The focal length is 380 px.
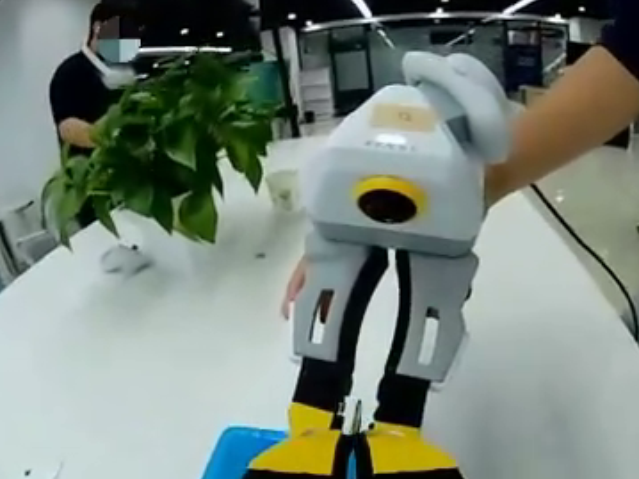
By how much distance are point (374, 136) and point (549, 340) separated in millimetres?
315

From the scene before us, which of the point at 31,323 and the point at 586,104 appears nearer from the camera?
the point at 586,104

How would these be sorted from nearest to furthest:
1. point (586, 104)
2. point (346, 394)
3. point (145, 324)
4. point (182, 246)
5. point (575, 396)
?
1. point (346, 394)
2. point (586, 104)
3. point (575, 396)
4. point (145, 324)
5. point (182, 246)

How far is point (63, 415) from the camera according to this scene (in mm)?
319

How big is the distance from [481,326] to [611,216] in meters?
2.78

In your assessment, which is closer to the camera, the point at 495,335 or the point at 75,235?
the point at 495,335

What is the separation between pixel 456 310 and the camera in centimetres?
16.1

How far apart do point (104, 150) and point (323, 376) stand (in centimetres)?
48.6

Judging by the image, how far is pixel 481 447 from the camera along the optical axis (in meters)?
0.24

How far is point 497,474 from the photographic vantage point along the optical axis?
21.1cm

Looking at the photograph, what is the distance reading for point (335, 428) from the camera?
0.494ft

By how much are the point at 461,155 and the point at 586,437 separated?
256 mm

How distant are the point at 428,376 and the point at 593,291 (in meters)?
0.37

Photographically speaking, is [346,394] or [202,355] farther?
[202,355]

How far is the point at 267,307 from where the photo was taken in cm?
47.1

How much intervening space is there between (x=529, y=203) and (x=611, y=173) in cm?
372.2

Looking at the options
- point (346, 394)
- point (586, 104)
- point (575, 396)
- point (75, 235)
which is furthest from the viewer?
point (75, 235)

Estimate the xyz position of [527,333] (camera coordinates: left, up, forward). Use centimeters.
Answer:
(-21.6, -9.7, 34.0)

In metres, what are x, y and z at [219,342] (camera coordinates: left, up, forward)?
(0.118, -0.119, 0.418)

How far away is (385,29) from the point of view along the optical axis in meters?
5.38

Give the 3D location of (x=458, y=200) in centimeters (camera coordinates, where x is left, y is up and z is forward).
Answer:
(-5.3, 1.6, 13.8)

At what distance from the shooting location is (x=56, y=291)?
63.0 centimetres

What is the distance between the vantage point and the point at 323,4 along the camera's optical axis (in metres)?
5.30
